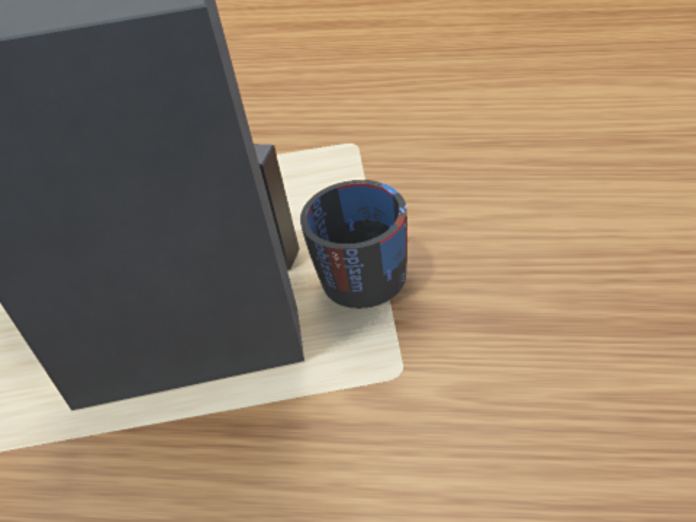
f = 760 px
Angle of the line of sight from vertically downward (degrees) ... 47°
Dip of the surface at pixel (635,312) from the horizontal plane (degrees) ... 0°
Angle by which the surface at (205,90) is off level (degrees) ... 90°
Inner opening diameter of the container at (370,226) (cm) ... 5.1 cm
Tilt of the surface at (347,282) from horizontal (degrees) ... 84°
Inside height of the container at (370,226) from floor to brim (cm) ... 4.4 cm
